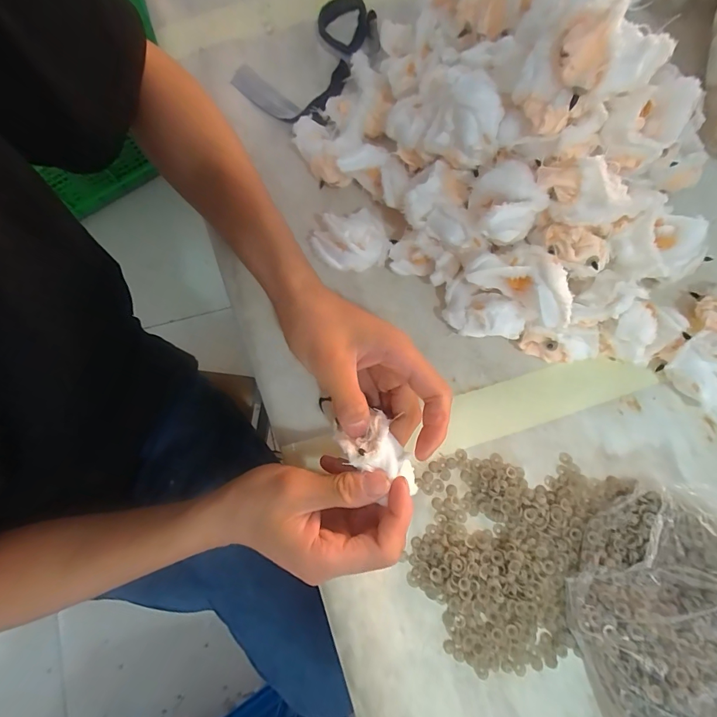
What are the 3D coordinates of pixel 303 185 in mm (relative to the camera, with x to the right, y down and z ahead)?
(-52, -165, 366)

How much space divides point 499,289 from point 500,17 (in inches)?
7.78

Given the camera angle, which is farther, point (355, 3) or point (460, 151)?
point (355, 3)

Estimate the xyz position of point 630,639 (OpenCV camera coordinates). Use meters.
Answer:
(0.189, 0.196, 0.269)

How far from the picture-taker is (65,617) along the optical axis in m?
0.917

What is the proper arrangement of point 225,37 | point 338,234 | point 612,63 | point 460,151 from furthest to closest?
point 225,37 → point 338,234 → point 460,151 → point 612,63

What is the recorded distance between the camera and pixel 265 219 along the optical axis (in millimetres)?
289

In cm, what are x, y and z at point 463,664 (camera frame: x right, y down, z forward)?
(7.9, 22.9, 28.9)

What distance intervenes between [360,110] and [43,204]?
0.857 feet

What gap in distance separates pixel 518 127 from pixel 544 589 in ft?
1.120

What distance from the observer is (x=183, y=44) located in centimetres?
38.0

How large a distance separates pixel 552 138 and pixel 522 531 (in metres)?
0.289

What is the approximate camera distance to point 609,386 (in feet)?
1.099

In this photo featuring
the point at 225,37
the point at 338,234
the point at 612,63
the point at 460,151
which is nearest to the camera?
the point at 612,63

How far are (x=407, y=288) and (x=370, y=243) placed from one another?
0.171 ft

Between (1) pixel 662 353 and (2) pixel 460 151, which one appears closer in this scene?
(2) pixel 460 151

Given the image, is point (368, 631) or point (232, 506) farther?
point (368, 631)

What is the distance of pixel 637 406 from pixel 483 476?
0.152 meters

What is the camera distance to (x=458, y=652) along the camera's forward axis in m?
0.291

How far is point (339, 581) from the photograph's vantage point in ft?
0.982

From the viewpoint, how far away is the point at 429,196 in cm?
30.3

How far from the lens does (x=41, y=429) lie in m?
0.323

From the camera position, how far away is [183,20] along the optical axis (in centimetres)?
38.3
